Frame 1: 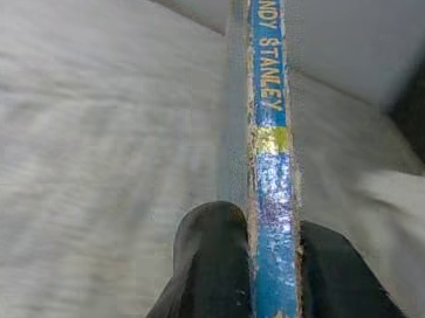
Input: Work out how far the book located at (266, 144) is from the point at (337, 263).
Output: roughly 26 millimetres
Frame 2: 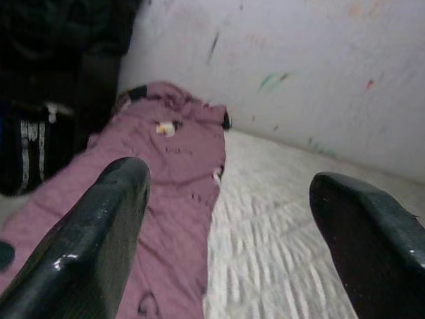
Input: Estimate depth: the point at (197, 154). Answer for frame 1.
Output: roughly 688 millimetres
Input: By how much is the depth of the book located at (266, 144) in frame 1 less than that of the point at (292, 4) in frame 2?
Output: 1087 millimetres
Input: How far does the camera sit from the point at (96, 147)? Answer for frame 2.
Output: roughly 873 millimetres
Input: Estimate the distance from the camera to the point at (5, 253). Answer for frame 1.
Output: roughly 387 millimetres
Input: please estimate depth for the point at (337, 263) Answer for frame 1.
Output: roughly 71 millimetres
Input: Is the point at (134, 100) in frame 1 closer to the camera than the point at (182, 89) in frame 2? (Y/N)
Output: Y
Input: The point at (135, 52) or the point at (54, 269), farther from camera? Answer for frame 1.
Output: the point at (135, 52)
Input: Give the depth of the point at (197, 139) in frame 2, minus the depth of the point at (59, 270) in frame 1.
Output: 684 millimetres
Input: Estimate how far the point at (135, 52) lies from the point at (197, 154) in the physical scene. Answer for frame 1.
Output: roughly 346 millimetres
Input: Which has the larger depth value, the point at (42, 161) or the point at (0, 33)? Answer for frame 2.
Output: the point at (42, 161)
